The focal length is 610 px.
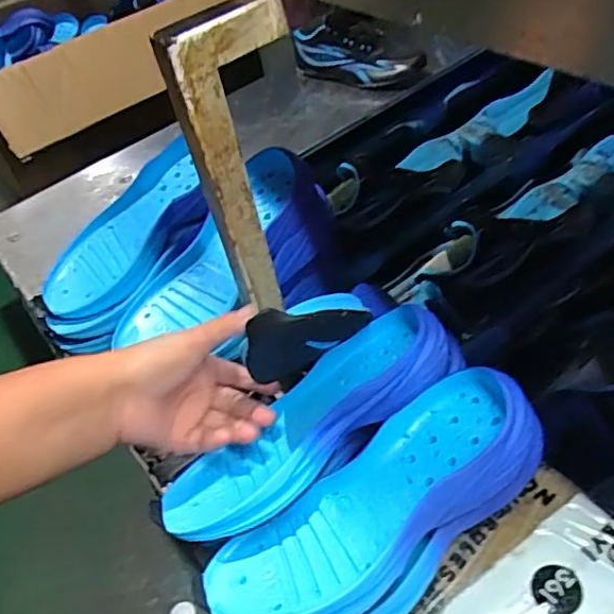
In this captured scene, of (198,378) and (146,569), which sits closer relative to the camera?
(198,378)

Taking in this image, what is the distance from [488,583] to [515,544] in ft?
0.115

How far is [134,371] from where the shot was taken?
16.09 inches

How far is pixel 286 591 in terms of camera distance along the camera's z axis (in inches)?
15.37

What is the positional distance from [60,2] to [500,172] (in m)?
1.146

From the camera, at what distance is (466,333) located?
64.4cm

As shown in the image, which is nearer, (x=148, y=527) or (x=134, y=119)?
(x=134, y=119)

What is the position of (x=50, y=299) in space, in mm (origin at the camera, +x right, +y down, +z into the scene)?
(-249, -8, 602)

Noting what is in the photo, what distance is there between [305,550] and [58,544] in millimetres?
1062

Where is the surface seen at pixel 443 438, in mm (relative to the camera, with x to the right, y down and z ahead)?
(91, 87, 408)

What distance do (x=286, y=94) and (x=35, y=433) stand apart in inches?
30.65

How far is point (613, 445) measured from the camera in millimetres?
523

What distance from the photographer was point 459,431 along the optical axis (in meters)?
0.405

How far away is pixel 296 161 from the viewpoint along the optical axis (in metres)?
0.572

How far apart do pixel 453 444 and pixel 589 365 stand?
8.18 inches

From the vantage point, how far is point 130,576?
1226mm

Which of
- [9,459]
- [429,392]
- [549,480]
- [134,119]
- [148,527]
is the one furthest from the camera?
[148,527]

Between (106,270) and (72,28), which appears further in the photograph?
(72,28)

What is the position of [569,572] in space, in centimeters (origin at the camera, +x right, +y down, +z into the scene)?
(17.9, 18.0, 41.7)

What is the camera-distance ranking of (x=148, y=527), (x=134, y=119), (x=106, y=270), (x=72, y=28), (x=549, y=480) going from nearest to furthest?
(x=549, y=480)
(x=106, y=270)
(x=134, y=119)
(x=148, y=527)
(x=72, y=28)

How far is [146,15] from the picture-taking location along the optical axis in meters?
1.153

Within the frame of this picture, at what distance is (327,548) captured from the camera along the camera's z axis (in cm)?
40.5
